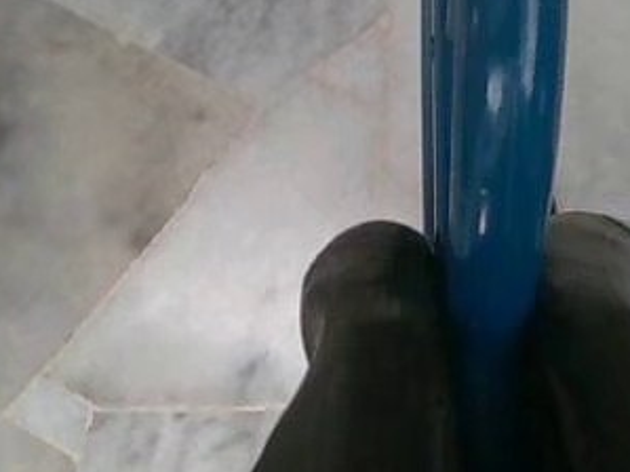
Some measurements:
Input: How long would a straight line from the spot at x=333, y=112 to the spot at x=199, y=312 be? Measure in centimeters. Spell it out.
Output: eighteen centimetres
Input: Distance from the spot at x=399, y=323 to the spot at x=123, y=403? Measure in centimeters. Spell it out.
Output: sixty-three centimetres
Input: What's the range from the camera to the spot at x=300, y=224? Measure in centimeters. Spell it out.
Output: sixty-three centimetres
Input: Check which of the spot at x=399, y=323 and the spot at x=249, y=361 is farther from the camera.
Output: the spot at x=249, y=361
